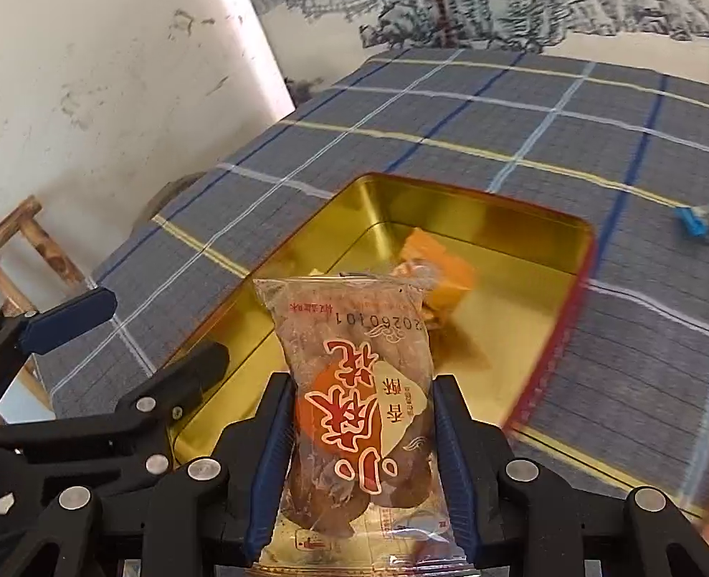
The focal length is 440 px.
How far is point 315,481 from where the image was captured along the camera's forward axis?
9.9 cm

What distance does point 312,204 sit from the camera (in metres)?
0.398

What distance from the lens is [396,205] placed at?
1.060 feet

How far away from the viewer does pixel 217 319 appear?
0.851 feet

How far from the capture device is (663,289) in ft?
0.752

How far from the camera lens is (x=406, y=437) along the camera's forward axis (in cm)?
10.6

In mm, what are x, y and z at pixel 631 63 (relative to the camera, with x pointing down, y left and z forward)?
(-348, -435, 526)

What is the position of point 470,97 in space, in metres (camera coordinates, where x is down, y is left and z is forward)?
(-0.224, -0.136, 0.472)

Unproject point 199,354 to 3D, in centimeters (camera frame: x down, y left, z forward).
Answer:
(2.6, 5.9, 16.1)

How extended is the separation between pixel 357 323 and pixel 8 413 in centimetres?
102.5

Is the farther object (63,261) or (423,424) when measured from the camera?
(63,261)

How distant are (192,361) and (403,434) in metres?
0.090

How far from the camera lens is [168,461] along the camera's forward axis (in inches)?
4.52

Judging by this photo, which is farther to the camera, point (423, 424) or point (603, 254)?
point (603, 254)

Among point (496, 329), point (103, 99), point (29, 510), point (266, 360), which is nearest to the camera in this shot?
point (29, 510)

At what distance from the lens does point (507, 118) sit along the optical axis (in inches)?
16.35

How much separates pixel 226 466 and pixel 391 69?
64.8 cm

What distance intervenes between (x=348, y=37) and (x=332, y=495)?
0.920 metres

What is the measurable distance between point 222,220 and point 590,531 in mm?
422

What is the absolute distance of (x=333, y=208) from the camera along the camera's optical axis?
306 millimetres

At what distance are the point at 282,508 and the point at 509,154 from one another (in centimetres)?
35.9

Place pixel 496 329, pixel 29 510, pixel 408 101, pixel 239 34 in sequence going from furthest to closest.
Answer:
pixel 239 34
pixel 408 101
pixel 496 329
pixel 29 510

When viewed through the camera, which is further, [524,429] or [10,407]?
[10,407]
